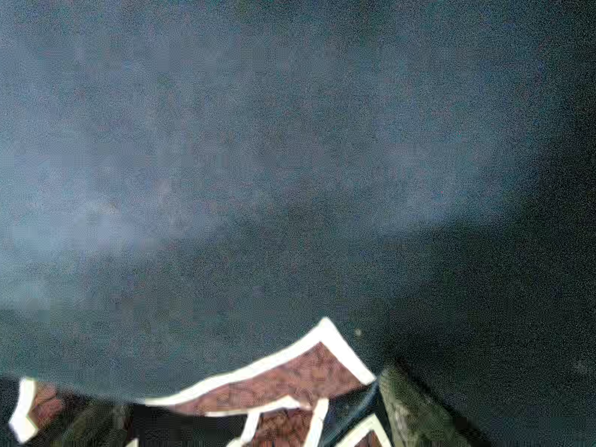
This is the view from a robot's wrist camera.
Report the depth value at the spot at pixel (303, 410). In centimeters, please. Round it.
10 centimeters

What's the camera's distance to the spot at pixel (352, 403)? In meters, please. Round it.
0.10 meters

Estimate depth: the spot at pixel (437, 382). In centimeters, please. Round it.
9 centimeters

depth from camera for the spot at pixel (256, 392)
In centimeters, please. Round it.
9 centimeters

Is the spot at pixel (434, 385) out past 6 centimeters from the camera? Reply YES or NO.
YES

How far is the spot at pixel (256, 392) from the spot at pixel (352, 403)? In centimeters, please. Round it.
4 centimeters

